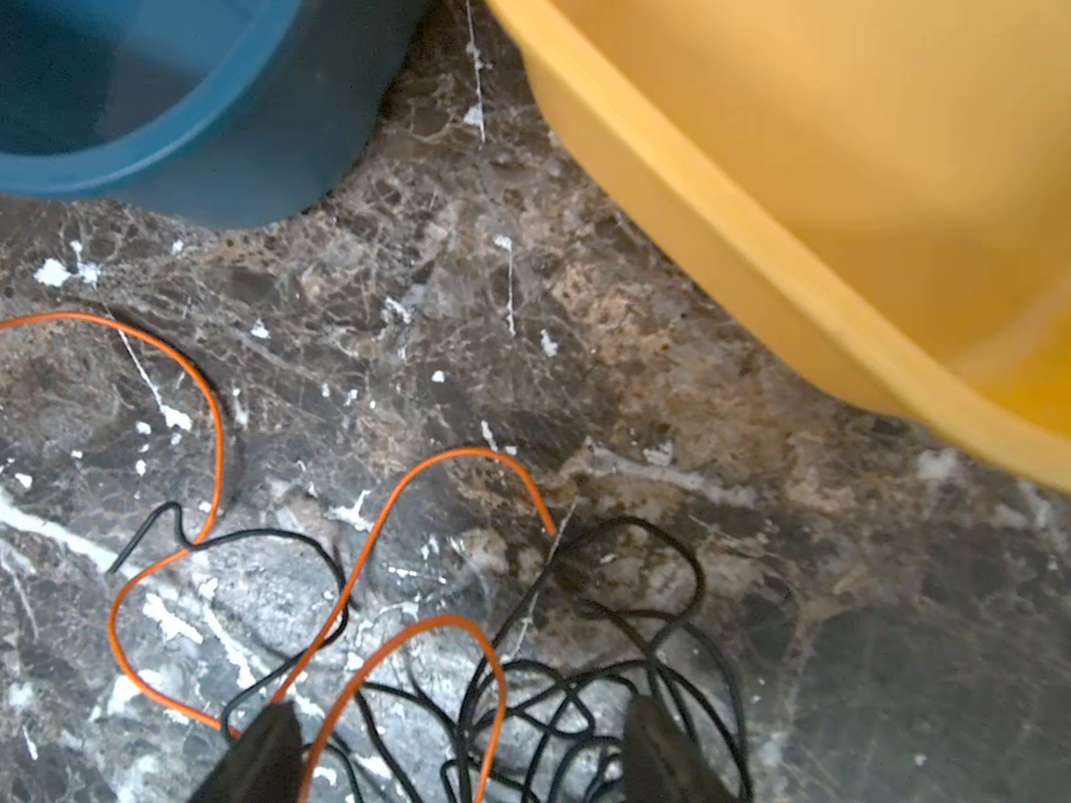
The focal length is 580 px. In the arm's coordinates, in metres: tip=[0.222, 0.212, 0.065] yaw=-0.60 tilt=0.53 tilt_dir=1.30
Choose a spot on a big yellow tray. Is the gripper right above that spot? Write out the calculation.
Big yellow tray: at (929, 110)
Spot straight below the gripper: (494, 618)
Offset right in the picture ≈ 0.099 m
Offset up in the picture ≈ 0.112 m
Picture right, in the arm's axes = (cos(yaw), sin(yaw)) = (cos(-0.60), sin(-0.60)) = (0.825, -0.565)
Picture up, in the arm's axes = (-sin(yaw), cos(yaw)) = (0.565, 0.825)
Move = offset right * picture right + offset up * picture up = 0.099 * (0.825, -0.565) + 0.112 * (0.565, 0.825) = (0.145, 0.036) m
New position = tip + move = (0.222, 0.212) + (0.145, 0.036) = (0.367, 0.248) m
Length of the move = sqrt(0.145^2 + 0.036^2) = 0.149 m
Lined up (within 0.02 m)? 0.149 >= 0.02, so no
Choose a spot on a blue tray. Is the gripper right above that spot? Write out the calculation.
Blue tray: at (10, 27)
Spot straight below the gripper: (494, 618)
Offset right in the picture ≈ -0.137 m
Offset up in the picture ≈ 0.152 m
Picture right, in the arm's axes = (cos(yaw), sin(yaw)) = (cos(-0.60), sin(-0.60)) = (0.825, -0.565)
Picture up, in the arm's axes = (-sin(yaw), cos(yaw)) = (0.565, 0.825)
Move = offset right * picture right + offset up * picture up = -0.137 * (0.825, -0.565) + 0.152 * (0.565, 0.825) = (-0.027, 0.203) m
New position = tip + move = (0.222, 0.212) + (-0.027, 0.203) = (0.195, 0.415) m
Length of the move = sqrt((-0.027)^2 + 0.203^2) = 0.205 m
Lined up (within 0.02 m)? 0.205 >= 0.02, so no
